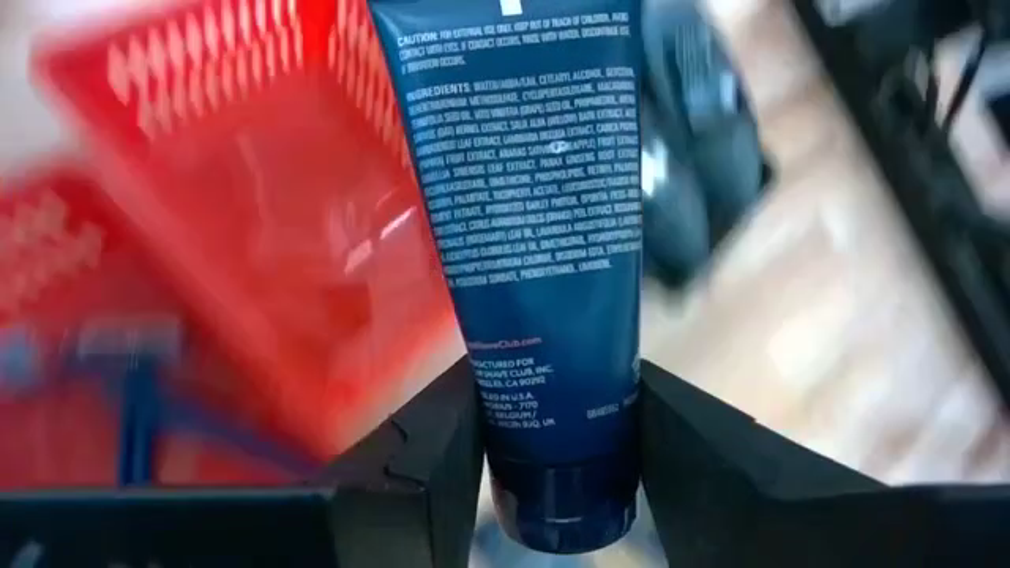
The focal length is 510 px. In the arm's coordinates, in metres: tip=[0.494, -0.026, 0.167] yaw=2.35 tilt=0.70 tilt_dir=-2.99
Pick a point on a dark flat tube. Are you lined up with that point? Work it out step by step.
Dark flat tube: pixel (521, 188)
Going straight down, the gripper lands at: (394, 386)
Offset right in the picture ~ -0.024 m (measured parallel to the ground, though from here the point appears right of the landing spot)
Offset up in the picture ~ 0.027 m
Picture right, in the arm's axes = (cos(yaw), sin(yaw)) = (cos(2.35), sin(2.35)) = (-0.703, 0.711)
Picture up, in the arm's axes = (-sin(yaw), cos(yaw)) = (-0.711, -0.703)
Move = offset right * picture right + offset up * picture up = -0.024 * (-0.703, 0.711) + 0.027 * (-0.711, -0.703) = (-0.002, -0.036) m
Goal = tip + move = (0.494, -0.026) + (-0.002, -0.036) = (0.492, -0.062) m
Length of the move = sqrt((-0.002)**2 + (-0.036)**2) = 0.036 m
Lined up (within 0.02 m)? 0.036 >= 0.02, so no
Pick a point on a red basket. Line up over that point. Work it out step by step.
Red basket: pixel (270, 205)
Going straight down, the gripper lands at: (394, 386)
Offset right in the picture ~ -0.059 m
Offset up in the picture ~ 0.080 m
Picture right, in the arm's axes = (cos(yaw), sin(yaw)) = (cos(2.35), sin(2.35)) = (-0.703, 0.711)
Picture up, in the arm's axes = (-sin(yaw), cos(yaw)) = (-0.711, -0.703)
Move = offset right * picture right + offset up * picture up = -0.059 * (-0.703, 0.711) + 0.080 * (-0.711, -0.703) = (-0.015, -0.098) m
Goal = tip + move = (0.494, -0.026) + (-0.015, -0.098) = (0.479, -0.124) m
Length of the move = sqrt((-0.015)**2 + (-0.098)**2) = 0.099 m
Lined up before moving (within 0.02 m)? 0.099 >= 0.02, so no
